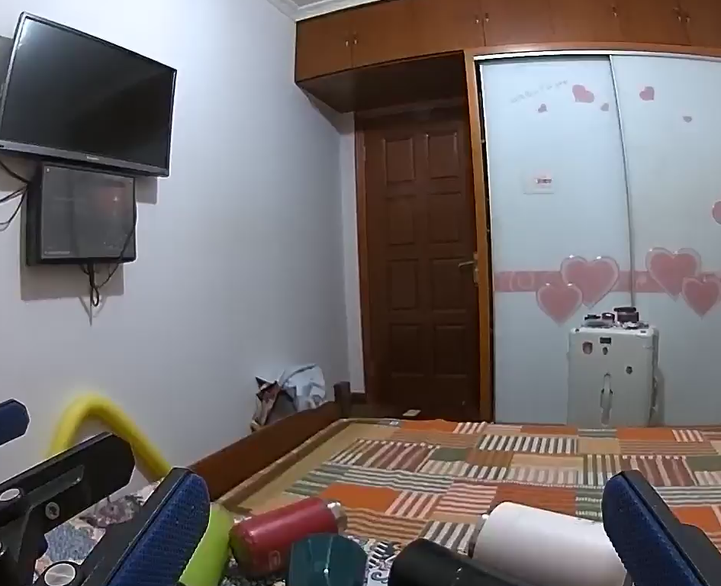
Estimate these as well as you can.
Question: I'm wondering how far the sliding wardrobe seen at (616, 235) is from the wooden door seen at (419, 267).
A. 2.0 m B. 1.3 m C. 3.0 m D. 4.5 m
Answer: B

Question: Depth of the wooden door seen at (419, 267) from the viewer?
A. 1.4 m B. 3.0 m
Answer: B

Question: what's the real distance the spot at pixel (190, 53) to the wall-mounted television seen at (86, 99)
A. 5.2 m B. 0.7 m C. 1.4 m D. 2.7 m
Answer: B

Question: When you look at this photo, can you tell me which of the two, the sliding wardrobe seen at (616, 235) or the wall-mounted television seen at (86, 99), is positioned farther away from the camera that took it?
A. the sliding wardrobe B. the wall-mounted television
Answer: A

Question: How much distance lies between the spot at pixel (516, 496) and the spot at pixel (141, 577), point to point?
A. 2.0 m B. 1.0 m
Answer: B

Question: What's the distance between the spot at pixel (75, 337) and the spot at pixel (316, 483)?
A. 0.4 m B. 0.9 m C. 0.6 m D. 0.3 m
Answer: B

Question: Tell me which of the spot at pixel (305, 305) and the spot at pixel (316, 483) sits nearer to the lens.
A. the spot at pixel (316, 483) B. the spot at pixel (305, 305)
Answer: A

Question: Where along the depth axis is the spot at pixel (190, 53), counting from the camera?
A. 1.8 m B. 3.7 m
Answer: A

